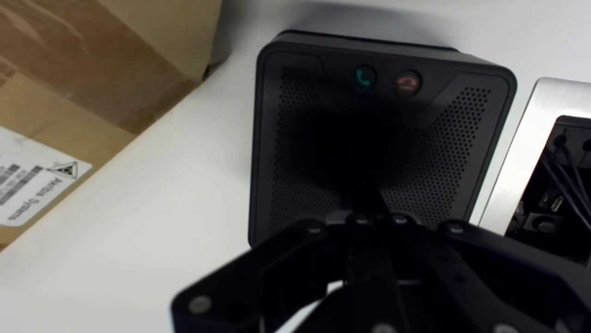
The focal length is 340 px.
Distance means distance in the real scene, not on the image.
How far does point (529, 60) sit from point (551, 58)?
0.014m

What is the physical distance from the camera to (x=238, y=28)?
213mm

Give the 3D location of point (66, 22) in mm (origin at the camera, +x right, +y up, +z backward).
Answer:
(-93, 58, -136)

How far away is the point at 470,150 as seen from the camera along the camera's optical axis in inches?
6.56

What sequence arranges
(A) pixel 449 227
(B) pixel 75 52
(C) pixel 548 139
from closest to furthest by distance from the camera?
(A) pixel 449 227 → (B) pixel 75 52 → (C) pixel 548 139

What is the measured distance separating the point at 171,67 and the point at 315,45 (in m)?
0.070

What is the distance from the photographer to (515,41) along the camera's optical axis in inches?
8.37

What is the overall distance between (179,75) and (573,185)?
0.294 m

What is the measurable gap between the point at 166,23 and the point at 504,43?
19.9 cm

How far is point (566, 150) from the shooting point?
0.250 meters

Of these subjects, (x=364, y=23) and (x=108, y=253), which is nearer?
(x=364, y=23)

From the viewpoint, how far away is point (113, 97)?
0.543 feet

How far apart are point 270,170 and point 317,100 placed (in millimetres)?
41

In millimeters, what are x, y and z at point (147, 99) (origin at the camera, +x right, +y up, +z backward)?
(-77, 35, -172)

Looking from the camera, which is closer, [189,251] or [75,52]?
[75,52]

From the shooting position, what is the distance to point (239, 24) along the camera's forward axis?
0.696ft

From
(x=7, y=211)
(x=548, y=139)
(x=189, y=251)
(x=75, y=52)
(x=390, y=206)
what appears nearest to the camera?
(x=75, y=52)

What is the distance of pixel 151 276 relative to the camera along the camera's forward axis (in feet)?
0.991

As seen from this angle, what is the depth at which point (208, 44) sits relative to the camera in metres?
0.163

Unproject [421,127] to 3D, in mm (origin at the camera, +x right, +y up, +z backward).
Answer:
(59, 19, -162)

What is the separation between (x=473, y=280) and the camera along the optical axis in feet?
0.286

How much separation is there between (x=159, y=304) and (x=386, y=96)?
0.929 feet
